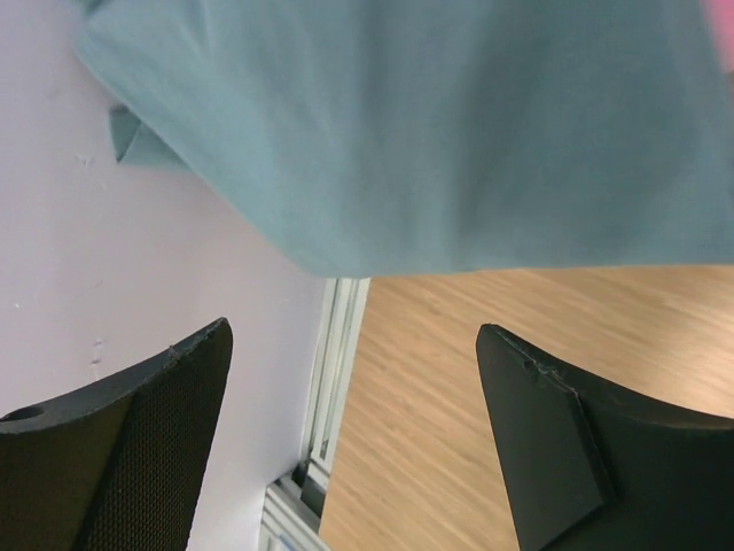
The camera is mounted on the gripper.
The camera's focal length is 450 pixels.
**How much approach distance remains between the fingertips and the cloth at column 421, row 109?
(A) 149 mm
(B) 301 mm
(C) 608 mm
(D) 74 mm**
D

**In which lateral direction, left or right, does the cloth at column 421, row 109 sit relative to the gripper?
(A) left
(B) right**
B

